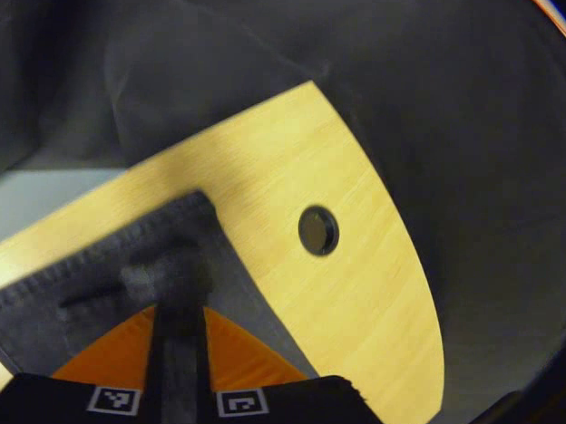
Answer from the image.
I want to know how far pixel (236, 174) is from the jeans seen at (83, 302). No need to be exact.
It comes to 0.19m.
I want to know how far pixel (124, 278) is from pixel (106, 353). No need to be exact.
It comes to 0.13m.
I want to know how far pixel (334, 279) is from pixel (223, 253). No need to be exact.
It comes to 0.15m.
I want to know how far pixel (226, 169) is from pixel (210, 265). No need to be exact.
It comes to 0.11m.
